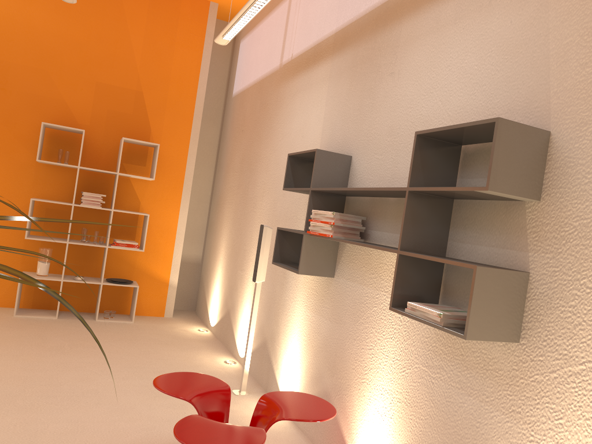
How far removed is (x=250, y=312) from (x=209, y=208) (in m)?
2.47

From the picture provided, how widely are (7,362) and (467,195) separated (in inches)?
142

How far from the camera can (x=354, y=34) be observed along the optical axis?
3483mm

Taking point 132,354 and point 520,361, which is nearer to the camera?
point 520,361

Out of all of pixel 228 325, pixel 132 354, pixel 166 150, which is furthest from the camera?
pixel 166 150

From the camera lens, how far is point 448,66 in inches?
98.2

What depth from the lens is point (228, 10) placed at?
21.0ft

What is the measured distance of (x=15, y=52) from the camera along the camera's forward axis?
5.43m

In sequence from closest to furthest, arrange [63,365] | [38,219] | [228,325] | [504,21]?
[38,219]
[504,21]
[63,365]
[228,325]

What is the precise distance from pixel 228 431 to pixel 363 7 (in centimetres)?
273

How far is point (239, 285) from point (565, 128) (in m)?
3.73

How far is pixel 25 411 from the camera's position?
10.2 ft

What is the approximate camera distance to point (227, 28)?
409cm

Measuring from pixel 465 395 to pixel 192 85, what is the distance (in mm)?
5066

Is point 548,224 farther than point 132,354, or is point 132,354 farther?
point 132,354

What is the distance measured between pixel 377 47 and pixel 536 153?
62.6 inches

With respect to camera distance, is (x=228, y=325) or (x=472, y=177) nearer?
(x=472, y=177)

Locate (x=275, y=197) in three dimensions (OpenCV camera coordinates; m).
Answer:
(-0.18, -0.21, 4.48)

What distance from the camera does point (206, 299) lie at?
20.4 ft

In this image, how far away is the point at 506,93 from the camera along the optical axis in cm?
212

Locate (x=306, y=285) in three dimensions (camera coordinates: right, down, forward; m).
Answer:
(0.07, 0.46, 3.66)

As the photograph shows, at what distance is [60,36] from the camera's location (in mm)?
5578

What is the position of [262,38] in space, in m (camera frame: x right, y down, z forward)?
(-0.36, -1.98, 5.52)
